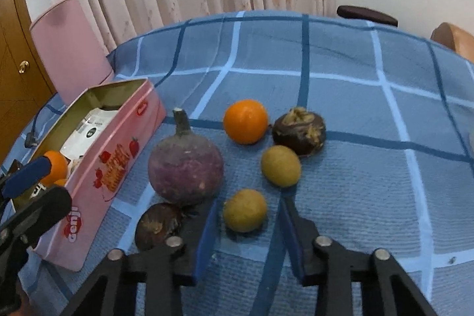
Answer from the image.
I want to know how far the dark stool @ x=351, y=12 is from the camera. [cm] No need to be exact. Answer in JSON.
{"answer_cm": 131}
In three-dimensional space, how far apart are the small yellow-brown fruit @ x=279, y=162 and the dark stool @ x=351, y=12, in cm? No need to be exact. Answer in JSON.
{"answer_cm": 196}
